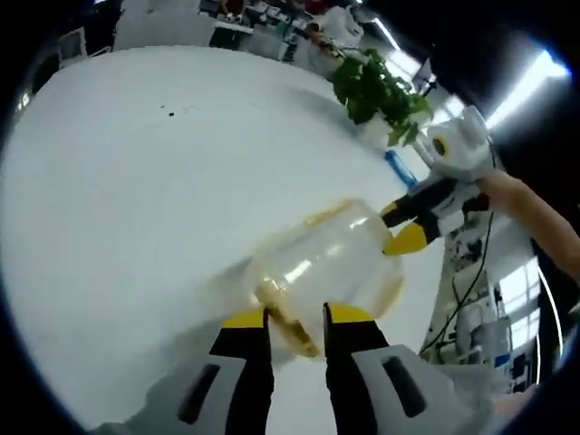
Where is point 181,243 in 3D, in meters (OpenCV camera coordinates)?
(-0.112, 0.025, 0.164)

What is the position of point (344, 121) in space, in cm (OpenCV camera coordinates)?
(18.1, -35.6, 63.7)

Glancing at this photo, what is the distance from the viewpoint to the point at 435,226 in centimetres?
16.2

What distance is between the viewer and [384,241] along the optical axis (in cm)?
20.8

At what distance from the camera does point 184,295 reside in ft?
0.46

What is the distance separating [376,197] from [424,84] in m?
2.10

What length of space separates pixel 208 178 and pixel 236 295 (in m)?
0.14

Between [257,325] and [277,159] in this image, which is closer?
[257,325]

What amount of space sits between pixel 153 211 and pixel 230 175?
11.1cm

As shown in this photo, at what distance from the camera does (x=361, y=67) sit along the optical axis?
419 mm

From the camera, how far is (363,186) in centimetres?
42.2

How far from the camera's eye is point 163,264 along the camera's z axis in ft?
0.47

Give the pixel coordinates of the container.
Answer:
[327,267]

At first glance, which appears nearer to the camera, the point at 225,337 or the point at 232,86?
the point at 225,337

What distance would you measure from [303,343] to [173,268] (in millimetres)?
129

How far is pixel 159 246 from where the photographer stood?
0.490 ft

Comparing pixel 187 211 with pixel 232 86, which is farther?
pixel 232 86

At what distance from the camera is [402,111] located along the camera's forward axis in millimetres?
472
